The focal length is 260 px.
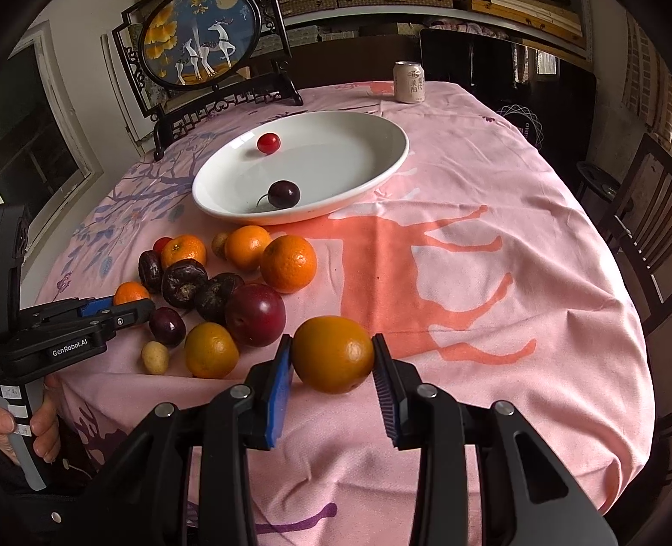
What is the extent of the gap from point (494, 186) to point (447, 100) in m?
0.362

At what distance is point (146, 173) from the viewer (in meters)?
0.467

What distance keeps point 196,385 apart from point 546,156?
155.5 centimetres

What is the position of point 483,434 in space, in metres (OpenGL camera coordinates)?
(0.045, -0.049, -0.060)

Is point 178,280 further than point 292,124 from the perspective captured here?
No

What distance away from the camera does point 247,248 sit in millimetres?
196

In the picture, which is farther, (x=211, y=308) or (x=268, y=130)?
(x=268, y=130)

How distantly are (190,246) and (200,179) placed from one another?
124mm

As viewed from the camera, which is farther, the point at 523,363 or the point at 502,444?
the point at 523,363

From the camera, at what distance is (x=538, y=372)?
4.66 inches

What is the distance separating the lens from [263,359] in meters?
0.162

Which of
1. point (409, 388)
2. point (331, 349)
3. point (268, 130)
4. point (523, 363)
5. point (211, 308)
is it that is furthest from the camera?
point (268, 130)

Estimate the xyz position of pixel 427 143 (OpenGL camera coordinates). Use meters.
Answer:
(0.123, 0.175, -0.310)

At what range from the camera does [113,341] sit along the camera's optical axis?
0.597 ft

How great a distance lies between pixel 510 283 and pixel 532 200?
123mm

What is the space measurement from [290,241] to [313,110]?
0.427 metres

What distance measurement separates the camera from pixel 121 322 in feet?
0.478

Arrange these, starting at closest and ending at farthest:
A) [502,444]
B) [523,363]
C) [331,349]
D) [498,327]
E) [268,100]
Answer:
1. [502,444]
2. [331,349]
3. [523,363]
4. [498,327]
5. [268,100]

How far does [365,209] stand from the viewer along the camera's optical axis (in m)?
0.238

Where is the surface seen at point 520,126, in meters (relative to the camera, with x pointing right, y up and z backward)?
(0.883, 0.703, -0.889)

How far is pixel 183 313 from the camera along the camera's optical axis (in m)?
0.194

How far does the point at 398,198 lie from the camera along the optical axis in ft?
0.793

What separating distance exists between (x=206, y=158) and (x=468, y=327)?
1.527 feet
